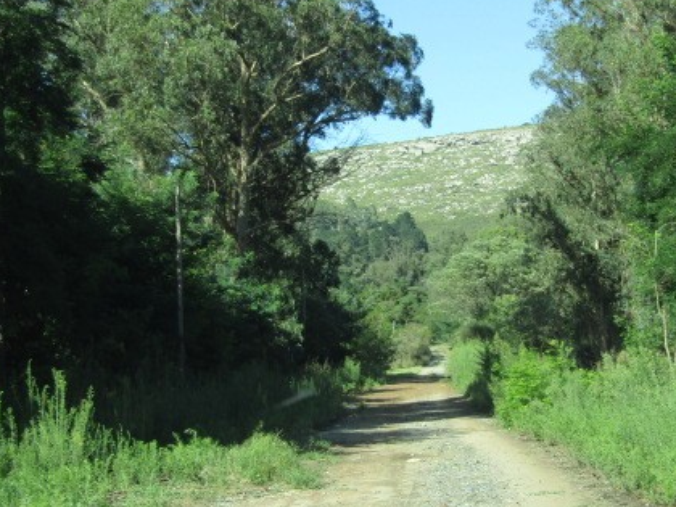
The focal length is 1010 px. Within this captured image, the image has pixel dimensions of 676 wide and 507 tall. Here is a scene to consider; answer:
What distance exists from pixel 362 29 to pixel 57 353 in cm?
1892

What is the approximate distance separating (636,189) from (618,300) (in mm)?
18186

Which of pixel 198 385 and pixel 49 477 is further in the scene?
pixel 198 385

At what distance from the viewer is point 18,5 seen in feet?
66.0

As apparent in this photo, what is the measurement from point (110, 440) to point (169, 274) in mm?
13192

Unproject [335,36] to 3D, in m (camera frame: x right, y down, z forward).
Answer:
(-0.08, -7.30, 33.83)

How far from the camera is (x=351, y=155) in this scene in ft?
127

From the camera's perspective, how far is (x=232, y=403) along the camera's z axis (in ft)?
72.0

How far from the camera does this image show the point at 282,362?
124 ft

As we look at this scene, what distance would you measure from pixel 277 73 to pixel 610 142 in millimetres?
14958

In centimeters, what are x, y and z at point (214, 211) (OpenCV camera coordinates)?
(-442, -151, 3660)

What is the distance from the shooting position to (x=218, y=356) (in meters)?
29.1

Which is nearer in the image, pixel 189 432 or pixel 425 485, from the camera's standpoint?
pixel 425 485

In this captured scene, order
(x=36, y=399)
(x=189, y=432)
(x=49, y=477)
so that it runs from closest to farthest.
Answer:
1. (x=49, y=477)
2. (x=36, y=399)
3. (x=189, y=432)

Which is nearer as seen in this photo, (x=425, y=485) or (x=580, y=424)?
(x=425, y=485)

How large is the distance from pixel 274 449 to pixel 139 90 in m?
21.6

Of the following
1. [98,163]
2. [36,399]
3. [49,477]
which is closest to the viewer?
[49,477]

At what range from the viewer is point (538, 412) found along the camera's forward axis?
68.3 feet

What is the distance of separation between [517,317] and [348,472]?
40.0 meters

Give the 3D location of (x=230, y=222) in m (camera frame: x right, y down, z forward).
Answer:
(-3.99, -1.15, 38.00)

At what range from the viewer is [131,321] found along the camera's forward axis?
23.6 m

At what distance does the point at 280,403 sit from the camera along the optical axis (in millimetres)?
25422

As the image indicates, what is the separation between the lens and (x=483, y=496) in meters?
12.2
